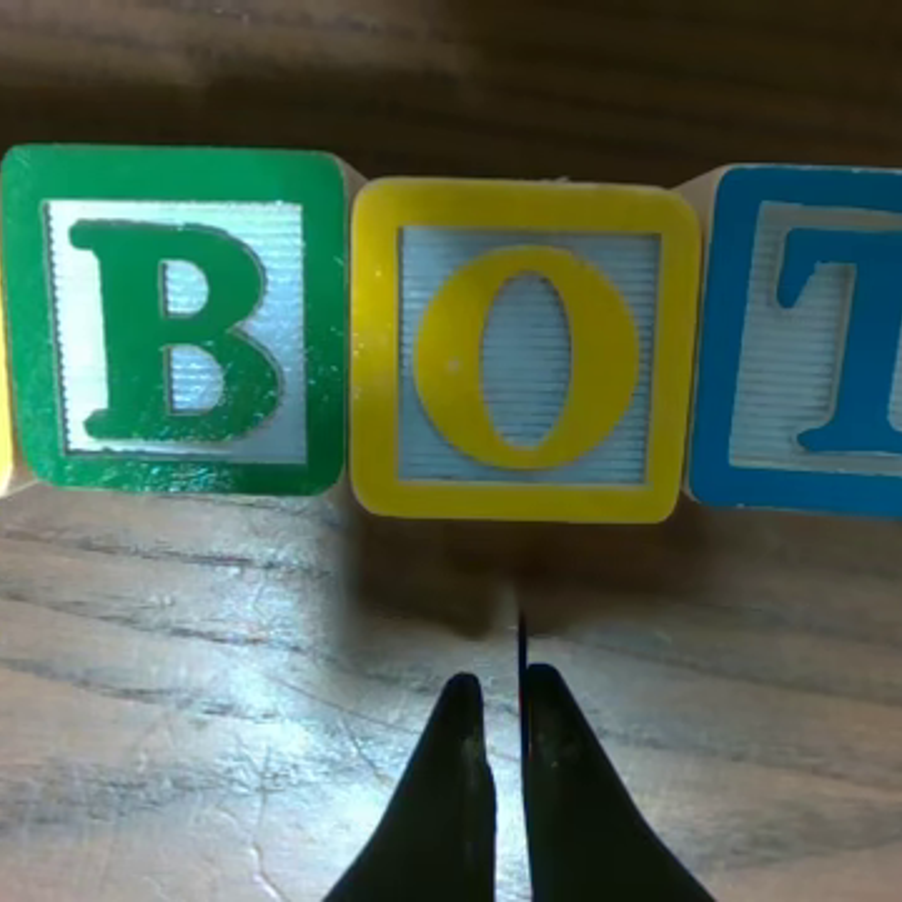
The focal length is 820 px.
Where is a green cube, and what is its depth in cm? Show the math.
Pixel: (174, 241)
Edges: (172, 490), (177, 150)
Size in the image = √((177 - 172)² + (490 - 150)²) = 340 px
Actual size ≈ 2.9 cm
Distance = focal length · actual size / size in the image = 820 · 2.9 / 340 = 7.0 cm
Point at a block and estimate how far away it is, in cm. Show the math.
Pixel: (524, 276)
Edges: (350, 346), (689, 355)
Size in the image = √((689 - 350)² + (355 - 346)²) = 339 px
Actual size ≈ 2.9 cm
Distance = focal length · actual size / size in the image = 820 · 2.9 / 339 = 7.0 cm
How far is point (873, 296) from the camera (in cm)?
6.8
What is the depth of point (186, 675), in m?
0.11
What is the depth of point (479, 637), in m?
0.11
